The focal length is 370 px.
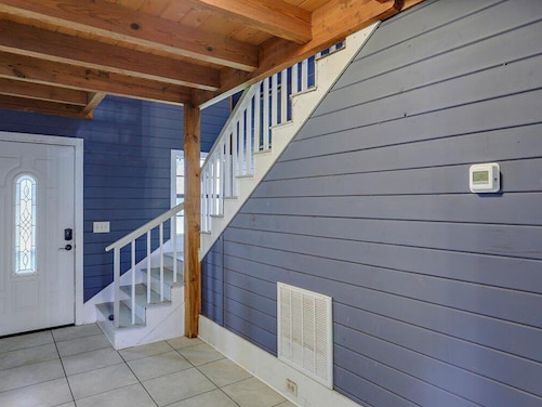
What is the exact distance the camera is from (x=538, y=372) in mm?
1330

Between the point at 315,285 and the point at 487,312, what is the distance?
3.55ft

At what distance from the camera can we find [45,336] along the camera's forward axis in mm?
3915

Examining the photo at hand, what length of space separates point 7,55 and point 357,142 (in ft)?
8.94

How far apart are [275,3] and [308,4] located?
21 centimetres

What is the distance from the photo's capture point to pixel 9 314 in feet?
12.8

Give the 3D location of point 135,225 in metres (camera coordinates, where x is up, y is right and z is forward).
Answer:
(-0.27, -1.62, 4.53)

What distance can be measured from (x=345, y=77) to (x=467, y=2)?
2.38 ft

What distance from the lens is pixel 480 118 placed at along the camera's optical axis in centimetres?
150

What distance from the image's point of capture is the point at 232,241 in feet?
10.9

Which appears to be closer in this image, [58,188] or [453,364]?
[453,364]

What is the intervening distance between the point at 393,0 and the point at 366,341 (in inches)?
69.0

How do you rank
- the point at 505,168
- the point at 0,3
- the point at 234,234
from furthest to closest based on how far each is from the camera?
1. the point at 234,234
2. the point at 0,3
3. the point at 505,168

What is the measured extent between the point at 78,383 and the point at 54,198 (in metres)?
2.10

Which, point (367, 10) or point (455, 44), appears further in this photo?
point (367, 10)

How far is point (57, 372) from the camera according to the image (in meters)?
3.06

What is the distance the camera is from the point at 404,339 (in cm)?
182

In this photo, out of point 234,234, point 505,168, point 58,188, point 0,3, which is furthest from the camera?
point 58,188

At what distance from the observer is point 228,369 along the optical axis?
309 cm

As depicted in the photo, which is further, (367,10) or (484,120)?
(367,10)

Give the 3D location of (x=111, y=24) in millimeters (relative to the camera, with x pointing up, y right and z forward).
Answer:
(1034, -917, 2212)

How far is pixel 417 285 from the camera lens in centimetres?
175

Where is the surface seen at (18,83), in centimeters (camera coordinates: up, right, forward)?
(109, -230, 352)
